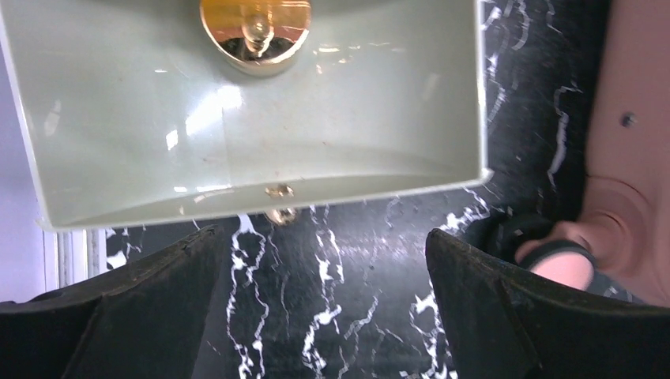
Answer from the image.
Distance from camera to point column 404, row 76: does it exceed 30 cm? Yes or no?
No

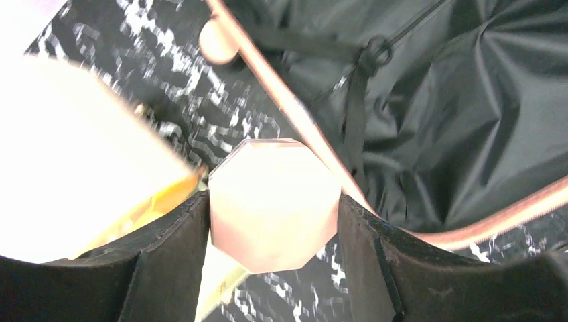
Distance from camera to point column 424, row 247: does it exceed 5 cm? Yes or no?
Yes

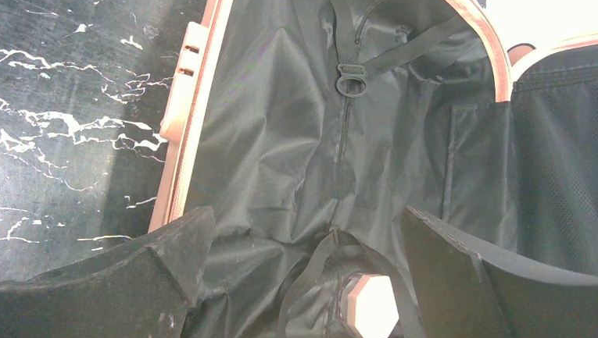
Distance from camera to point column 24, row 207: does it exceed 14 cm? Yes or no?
Yes

